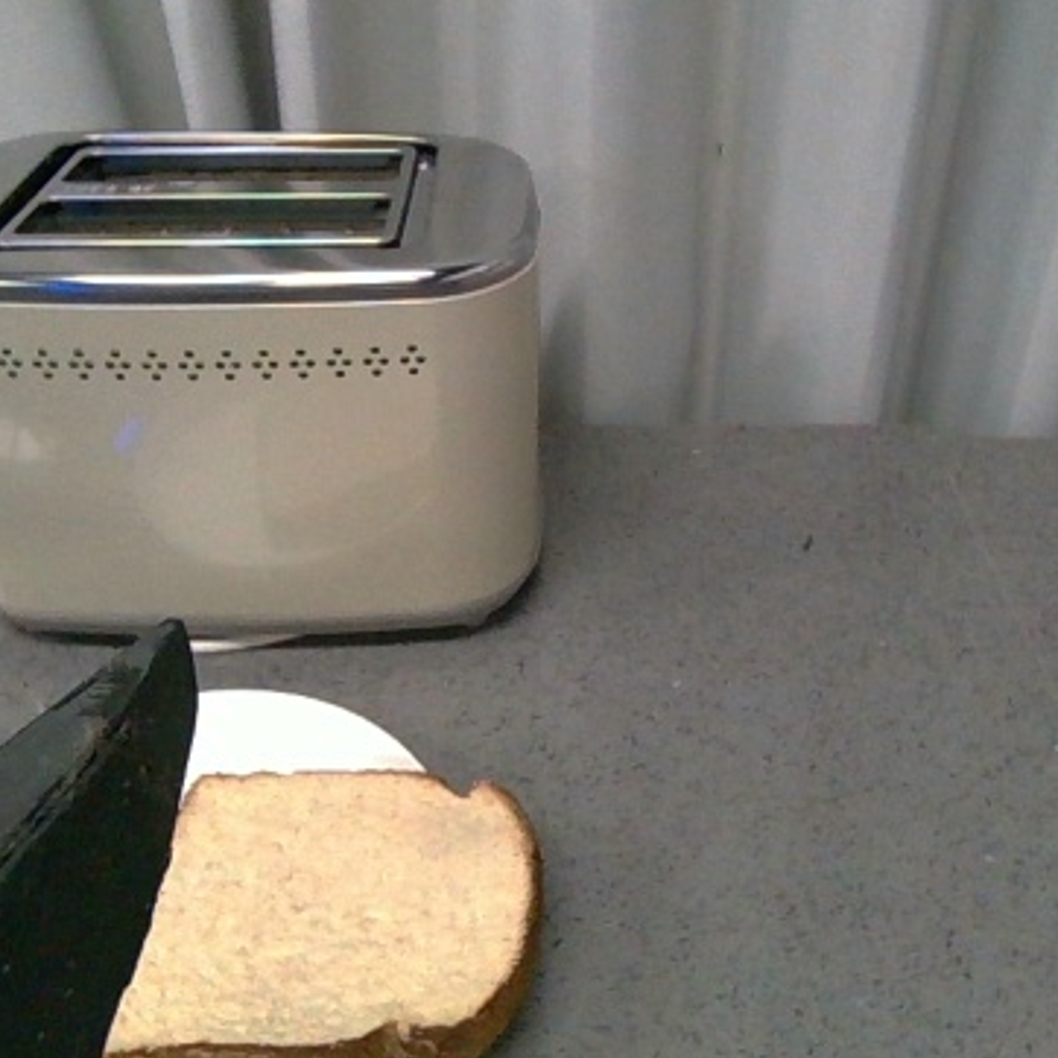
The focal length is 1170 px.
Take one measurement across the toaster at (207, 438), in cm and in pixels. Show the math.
Real size ~ 22.0 cm
Endpoints: (207, 135), (207, 635)
Apparent size = 635 - 135 = 500 px
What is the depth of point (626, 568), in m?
0.560
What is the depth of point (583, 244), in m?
0.633
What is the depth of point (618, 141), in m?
0.607
